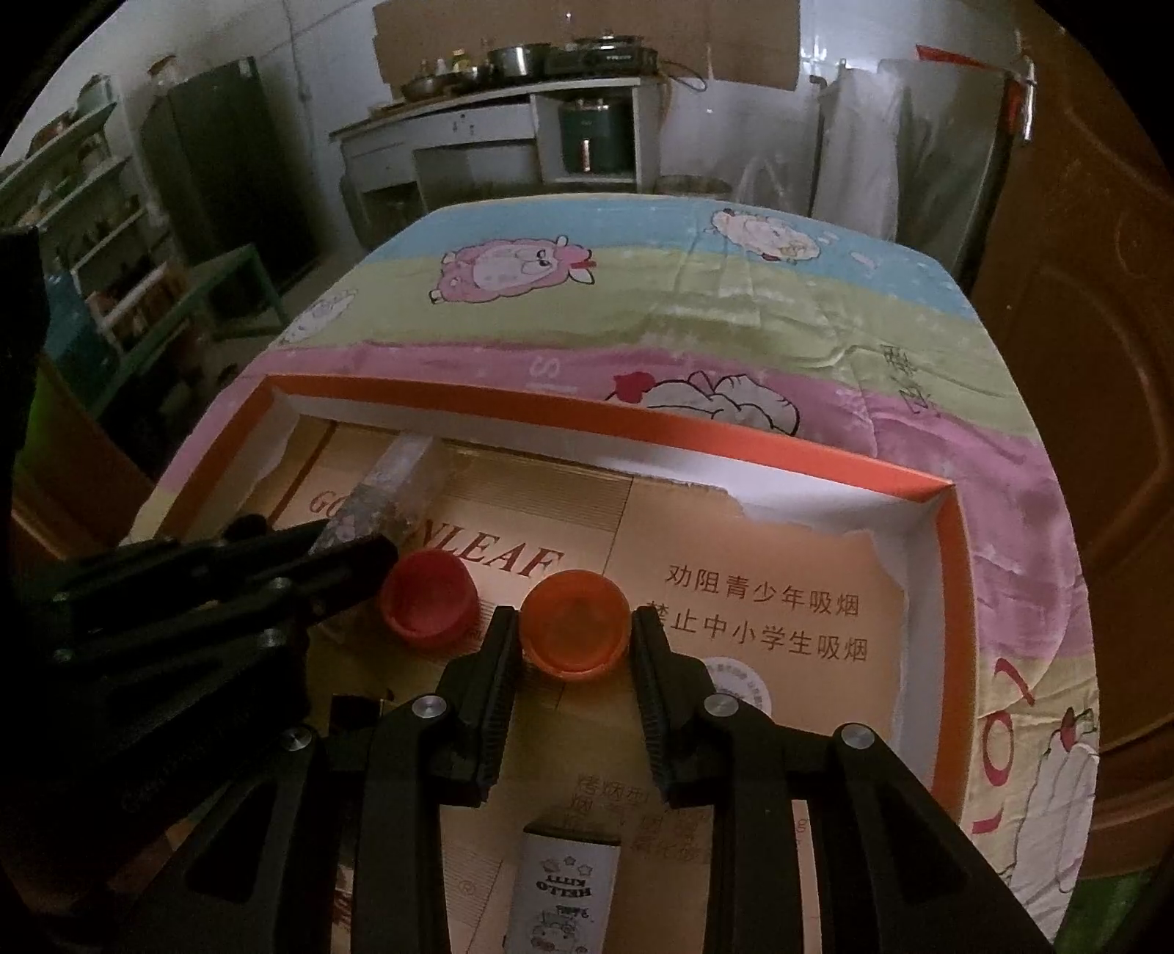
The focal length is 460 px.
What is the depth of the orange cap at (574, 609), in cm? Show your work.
Physical size ≈ 3.0 cm
Opposite edges: (574, 569), (574, 680)
Size in the image = 680 − 569 = 111 px
Distance from the camera = focal length × physical size / size in the image = 460 × 3.0 / 111 = 12.4 cm
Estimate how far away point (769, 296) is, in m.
0.232
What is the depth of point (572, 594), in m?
0.121
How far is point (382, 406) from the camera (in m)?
0.176
